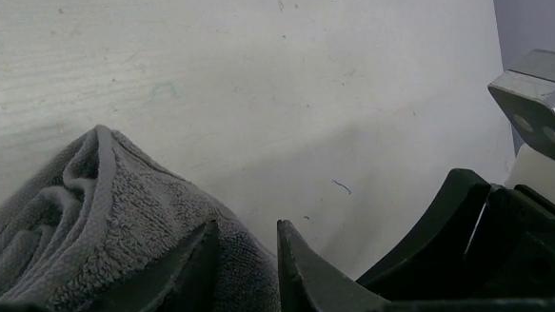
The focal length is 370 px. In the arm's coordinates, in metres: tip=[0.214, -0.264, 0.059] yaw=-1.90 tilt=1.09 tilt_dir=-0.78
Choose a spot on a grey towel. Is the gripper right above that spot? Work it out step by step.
Grey towel: at (104, 210)
Where the gripper would land: (247, 226)
Error right in the image ≈ -0.052 m
Error up in the image ≈ 0.008 m
Image right, in the arm's axes = (cos(yaw), sin(yaw)) = (cos(-1.90), sin(-1.90)) = (-0.323, -0.946)
Image up, in the arm's axes = (-sin(yaw), cos(yaw)) = (0.946, -0.323)
Move = error right × image right + error up × image up = -0.052 × (-0.323, -0.946) + 0.008 × (0.946, -0.323) = (0.024, 0.047) m
Goal = tip + move = (0.214, -0.264) + (0.024, 0.047) = (0.238, -0.217) m
Length of the move = √(0.024² + 0.047²) = 0.053 m
Lined up (within 0.02 m)? 0.053 ≥ 0.02, so no
